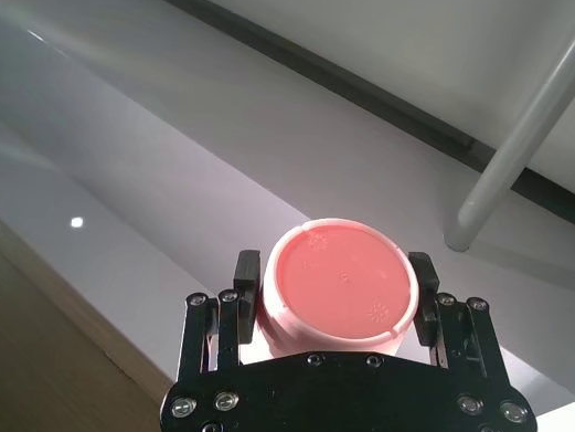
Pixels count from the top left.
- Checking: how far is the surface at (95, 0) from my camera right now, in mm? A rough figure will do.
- 1220 millimetres.
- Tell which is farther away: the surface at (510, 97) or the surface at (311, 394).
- The surface at (510, 97).
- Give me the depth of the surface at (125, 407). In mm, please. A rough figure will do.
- 1151 millimetres.
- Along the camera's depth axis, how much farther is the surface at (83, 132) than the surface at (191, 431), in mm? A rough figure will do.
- 1123 millimetres.
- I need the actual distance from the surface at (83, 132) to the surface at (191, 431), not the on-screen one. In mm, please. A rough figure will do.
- 1280 millimetres.
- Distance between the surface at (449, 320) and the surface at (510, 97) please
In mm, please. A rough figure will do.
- 779 millimetres.
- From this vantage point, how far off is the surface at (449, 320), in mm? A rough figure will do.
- 148 millimetres.
